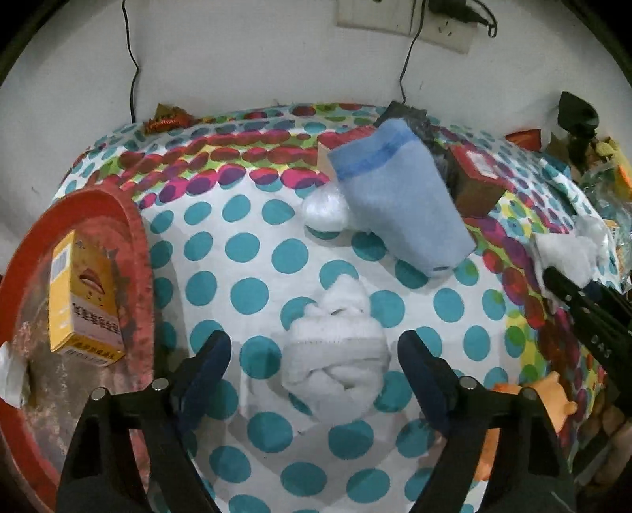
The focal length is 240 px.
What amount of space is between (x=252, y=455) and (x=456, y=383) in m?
0.109

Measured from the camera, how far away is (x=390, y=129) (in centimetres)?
12.2

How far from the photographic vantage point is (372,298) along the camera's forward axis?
14.6 cm

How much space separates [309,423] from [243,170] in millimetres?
201

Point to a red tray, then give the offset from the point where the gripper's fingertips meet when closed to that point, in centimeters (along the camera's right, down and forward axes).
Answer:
(134, 236), offset (-11.3, -5.4, -0.9)

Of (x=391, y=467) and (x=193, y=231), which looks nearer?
(x=391, y=467)

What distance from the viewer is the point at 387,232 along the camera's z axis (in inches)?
5.05

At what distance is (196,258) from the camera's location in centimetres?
15.7

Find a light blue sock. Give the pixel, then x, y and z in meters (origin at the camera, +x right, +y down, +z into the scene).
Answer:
[399, 197], at (0.045, -0.038, 0.121)

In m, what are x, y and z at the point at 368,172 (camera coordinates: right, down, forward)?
(0.029, -0.052, 0.125)

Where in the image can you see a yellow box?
(85,296)

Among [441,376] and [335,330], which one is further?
[335,330]

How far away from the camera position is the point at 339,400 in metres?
0.092

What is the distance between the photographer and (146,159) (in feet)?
0.709

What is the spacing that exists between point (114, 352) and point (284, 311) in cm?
12.2

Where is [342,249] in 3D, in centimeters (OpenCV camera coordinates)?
(1.8, -1.2, 16.2)

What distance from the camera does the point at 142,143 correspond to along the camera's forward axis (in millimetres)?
235

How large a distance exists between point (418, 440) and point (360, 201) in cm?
14.1

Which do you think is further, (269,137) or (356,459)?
(269,137)

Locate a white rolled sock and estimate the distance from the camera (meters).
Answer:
[336, 355], 0.099 meters

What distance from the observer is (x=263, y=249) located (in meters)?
0.162
